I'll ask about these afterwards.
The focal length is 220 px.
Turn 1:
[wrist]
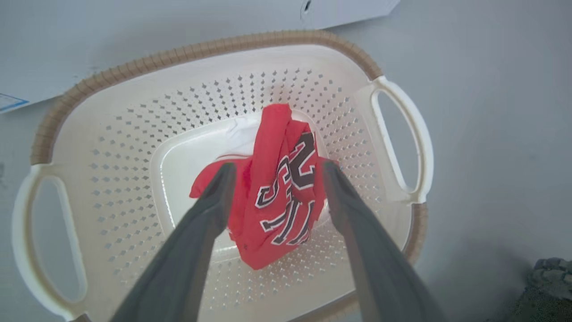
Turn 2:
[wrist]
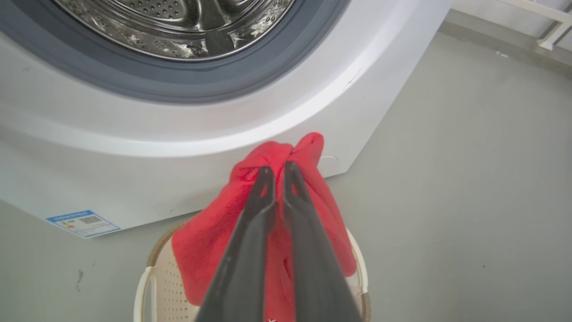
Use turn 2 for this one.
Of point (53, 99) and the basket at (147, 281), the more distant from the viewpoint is the basket at (147, 281).
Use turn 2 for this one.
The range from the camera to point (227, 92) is 28 centimetres.
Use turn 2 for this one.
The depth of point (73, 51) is 20 centimetres.
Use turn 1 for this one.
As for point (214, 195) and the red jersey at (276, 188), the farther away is the red jersey at (276, 188).
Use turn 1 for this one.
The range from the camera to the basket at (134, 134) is 25 centimetres.
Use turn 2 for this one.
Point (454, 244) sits 52 centimetres from the camera.
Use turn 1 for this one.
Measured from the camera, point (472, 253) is 37 centimetres away.
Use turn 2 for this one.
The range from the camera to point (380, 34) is 28 centimetres.
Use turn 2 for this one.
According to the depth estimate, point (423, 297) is 45 centimetres from the camera.
